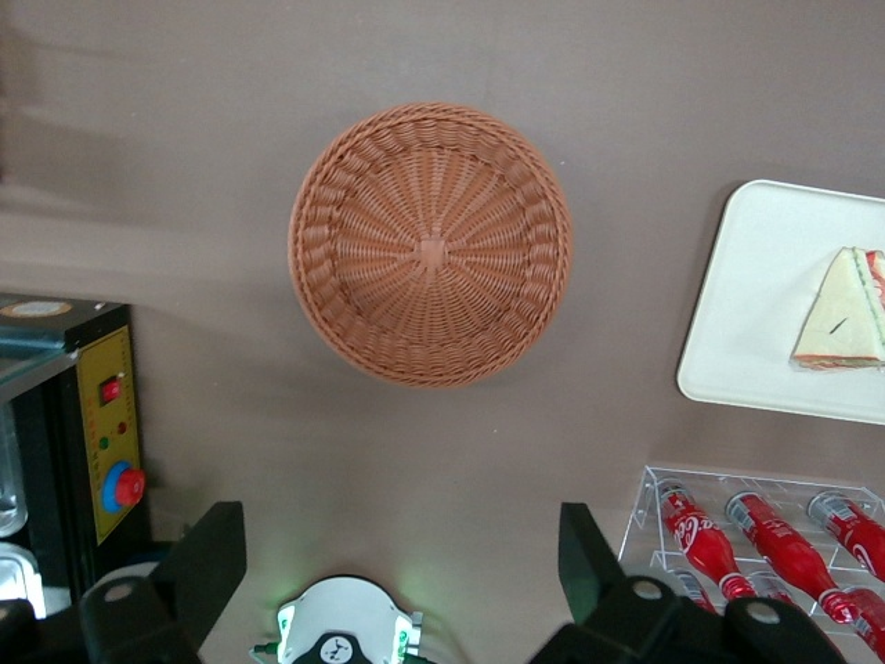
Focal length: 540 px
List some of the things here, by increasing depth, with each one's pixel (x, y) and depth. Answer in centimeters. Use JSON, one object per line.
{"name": "black toaster oven", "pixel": [73, 512], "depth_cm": 55.4}
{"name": "sandwich", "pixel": [844, 327], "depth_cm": 58.8}
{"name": "red soda bottle", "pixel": [704, 545], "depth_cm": 59.0}
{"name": "round wicker basket", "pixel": [429, 244], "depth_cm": 59.4}
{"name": "red soda bottle", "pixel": [787, 552], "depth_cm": 60.9}
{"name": "white rectangular plate", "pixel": [776, 244], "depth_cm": 61.0}
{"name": "red soda bottle", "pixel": [766, 584], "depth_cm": 64.9}
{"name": "red soda bottle", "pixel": [844, 519], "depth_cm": 67.0}
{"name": "clear plastic bin", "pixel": [647, 542], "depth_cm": 73.2}

